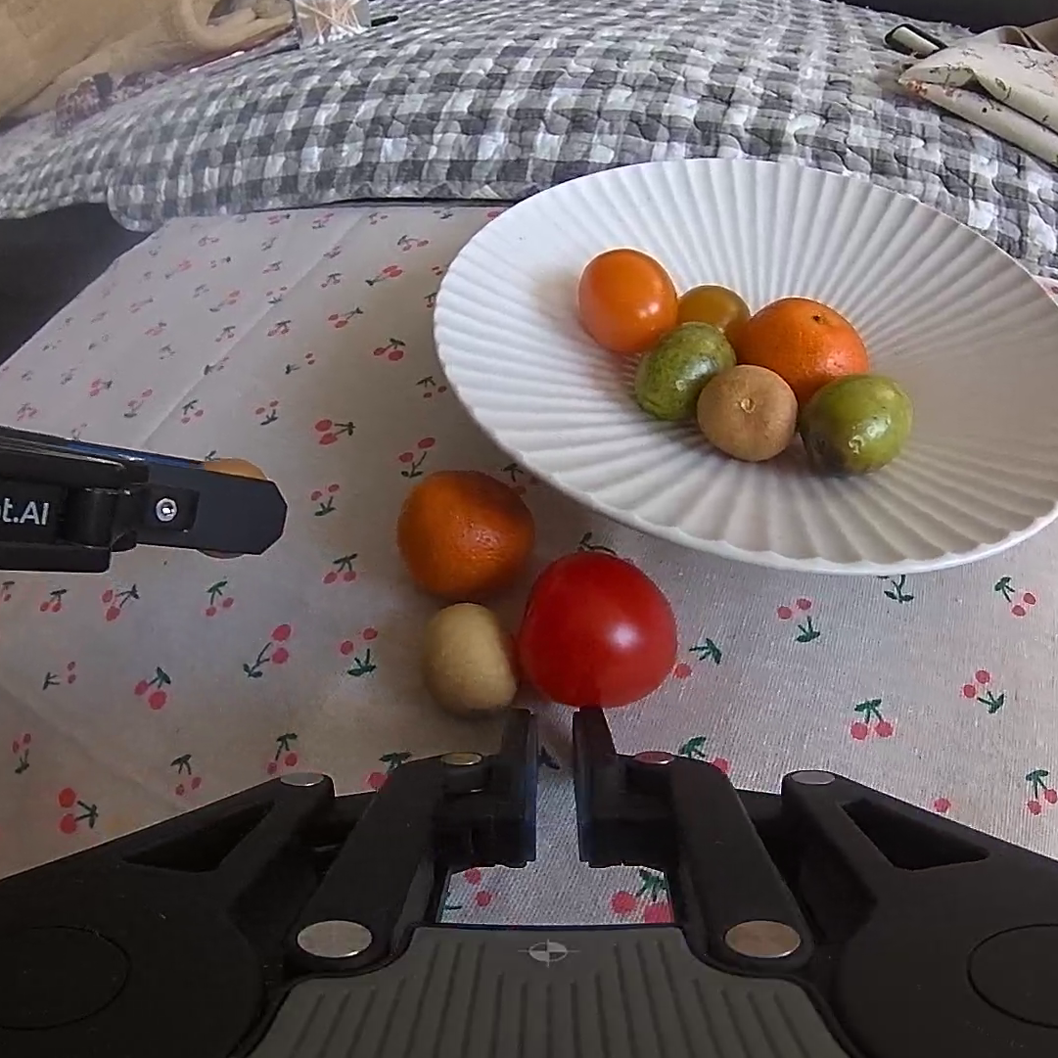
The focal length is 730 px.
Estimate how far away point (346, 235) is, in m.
0.361
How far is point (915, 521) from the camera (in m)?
0.164
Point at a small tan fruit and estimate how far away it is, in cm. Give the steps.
Pixel: (469, 660)
Endpoints: (454, 604), (478, 713)
Size in pixels = √((478 - 454)² + (713 - 604)²) = 112 px
Physical size ≈ 2.8 cm
Distance from the camera = focal length × physical size / size in pixels = 730 × 2.8 / 112 = 18.2 cm
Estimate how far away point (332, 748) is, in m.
0.178
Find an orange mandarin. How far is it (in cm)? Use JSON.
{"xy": [464, 532], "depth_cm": 18.5}
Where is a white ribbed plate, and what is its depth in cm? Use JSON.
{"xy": [990, 423], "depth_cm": 19.4}
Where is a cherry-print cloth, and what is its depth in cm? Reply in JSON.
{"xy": [1039, 707], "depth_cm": 15.9}
